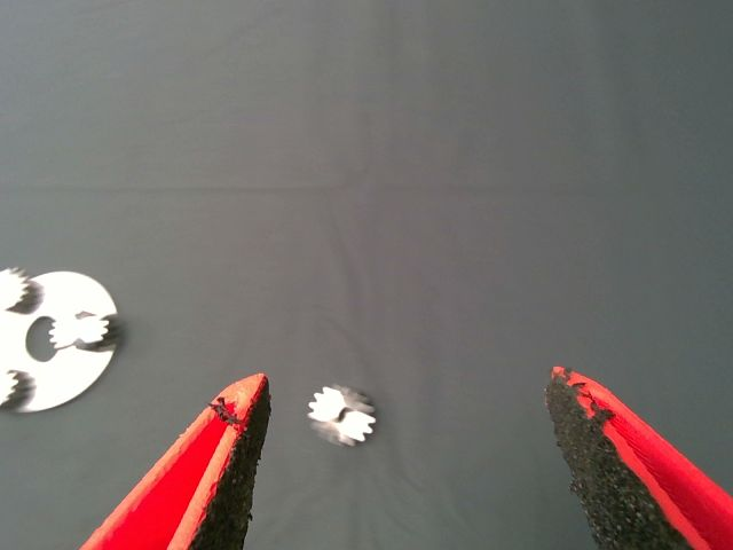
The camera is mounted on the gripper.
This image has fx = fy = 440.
Between the surface at (65, 311) and the surface at (586, 393), the greater distance from the camera belongs to the surface at (65, 311).
The distance separating the plate located at (69, 371) and the larger gear located at (341, 416) is roughly 27 cm.
Measured from the camera, the larger gear located at (341, 416) is 40 cm away.
Of the two, the surface at (671, 423) and the surface at (712, 71), the farther is the surface at (712, 71).
As far as I can tell, the plate located at (69, 371) is 42 cm from the camera.
The vector from the surface at (416, 347) to the surface at (586, 393) has a length of 35 cm.
From the lens, the surface at (69, 102) is about 53 cm away.
